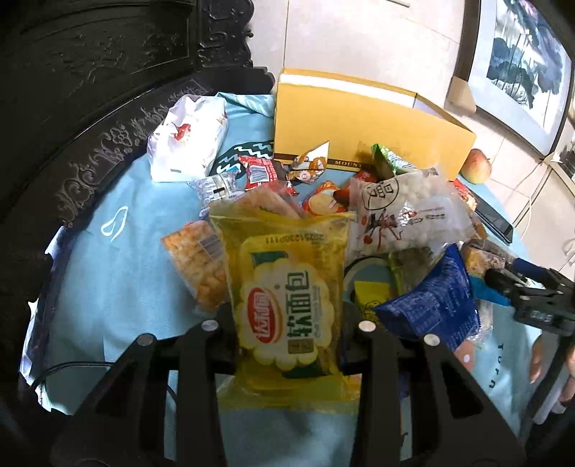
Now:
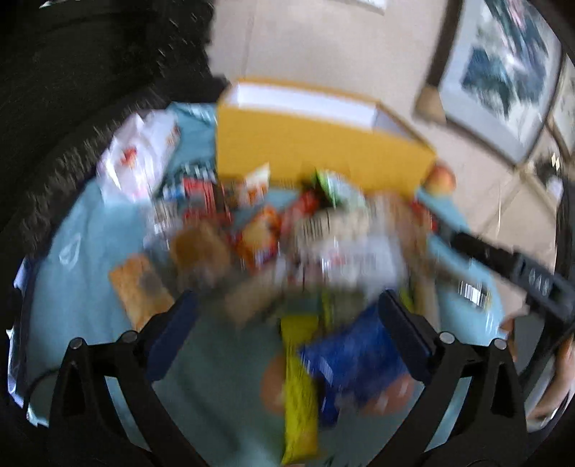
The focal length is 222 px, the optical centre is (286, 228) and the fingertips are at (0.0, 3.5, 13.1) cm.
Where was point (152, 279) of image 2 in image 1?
[216, 241]
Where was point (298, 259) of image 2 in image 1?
[370, 220]
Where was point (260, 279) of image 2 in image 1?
[333, 240]
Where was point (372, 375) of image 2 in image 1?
[451, 324]
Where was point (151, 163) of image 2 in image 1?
[205, 141]
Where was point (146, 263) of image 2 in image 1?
[207, 226]
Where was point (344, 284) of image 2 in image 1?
[416, 241]
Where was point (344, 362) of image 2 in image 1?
[424, 311]
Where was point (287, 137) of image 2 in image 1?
[345, 117]
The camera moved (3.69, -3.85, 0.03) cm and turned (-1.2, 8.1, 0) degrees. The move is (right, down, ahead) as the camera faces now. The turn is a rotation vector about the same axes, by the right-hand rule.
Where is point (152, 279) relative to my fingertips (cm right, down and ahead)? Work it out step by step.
In image 1: (216, 241)
Lens distortion: too large to triangulate
Estimated depth ≈ 16.9 cm
Right of the camera ≈ -12.0 cm
Down from the camera ≈ 4.6 cm
Offset = (right, down, depth) - fingertips = (-12.0, 4.6, 16.9) - (0.0, 3.5, 13.1) = (-12.0, 1.1, 3.8) cm
If I closed now, would that point be between the fingertips? no
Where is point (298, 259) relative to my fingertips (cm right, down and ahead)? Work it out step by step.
In image 1: (370, 220)
Lens distortion: small
Corrected for the turn = (370, 220) rotated by (1.2, -8.1, 0) degrees = (336, 216)
Disparity in y = 216 - 259 = -43 px
Pixels from centre = 216 - 228 = -12 px
Depth = (focal length * move down - pixels from centre * move ahead) / disparity = (222 * (-3.85) - (-12) * 0.03) / (-43) = (-854.7 - (-0.36)) / (-43) = -854.34 / (-43) = 19.9 cm
Right of the camera = (x - centre x) * depth / focal length = (298 - 286) * 19.9 / 222 = 1.1 cm
Down from the camera = (y - centre y) * depth / focal length = (259 - 228) * 19.9 / 222 = 2.8 cm
Offset = (right, down, depth) - fingertips = (1.1, 2.8, 19.9) - (0.0, 3.5, 13.1) = (1.1, -0.7, 6.8) cm
If I closed now, would that point be between the fingertips? no
